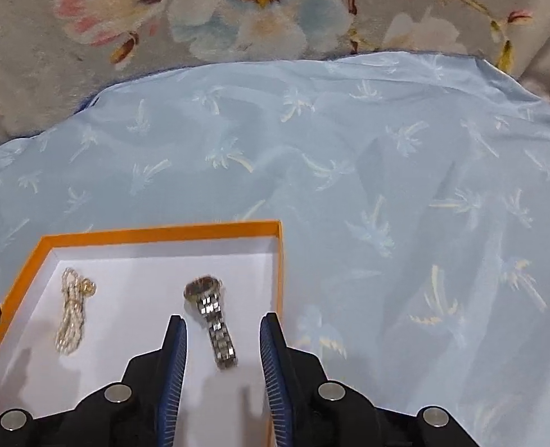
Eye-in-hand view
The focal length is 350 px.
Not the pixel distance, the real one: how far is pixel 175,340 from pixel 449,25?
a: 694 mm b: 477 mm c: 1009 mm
b
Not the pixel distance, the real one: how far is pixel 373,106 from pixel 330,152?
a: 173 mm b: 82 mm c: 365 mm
b
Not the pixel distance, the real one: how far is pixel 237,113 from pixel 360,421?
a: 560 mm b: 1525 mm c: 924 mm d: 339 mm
d
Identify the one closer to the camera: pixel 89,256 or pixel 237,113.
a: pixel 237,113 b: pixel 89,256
b
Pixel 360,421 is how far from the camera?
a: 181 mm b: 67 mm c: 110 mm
b
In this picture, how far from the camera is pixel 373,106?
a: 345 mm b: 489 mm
a
